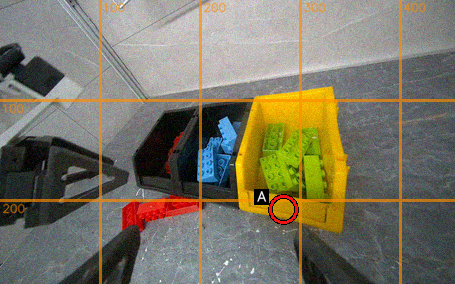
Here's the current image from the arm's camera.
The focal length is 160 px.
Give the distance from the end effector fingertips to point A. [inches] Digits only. 5.5
